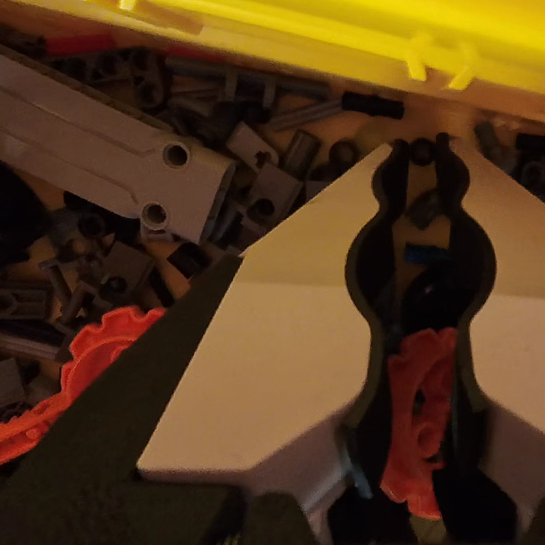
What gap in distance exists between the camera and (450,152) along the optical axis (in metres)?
0.116

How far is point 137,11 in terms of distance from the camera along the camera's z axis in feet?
0.273

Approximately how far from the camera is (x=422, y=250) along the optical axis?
0.151 m

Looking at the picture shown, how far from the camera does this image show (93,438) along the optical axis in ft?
0.258

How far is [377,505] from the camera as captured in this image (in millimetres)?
152

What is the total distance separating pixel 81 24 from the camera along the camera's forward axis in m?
0.151
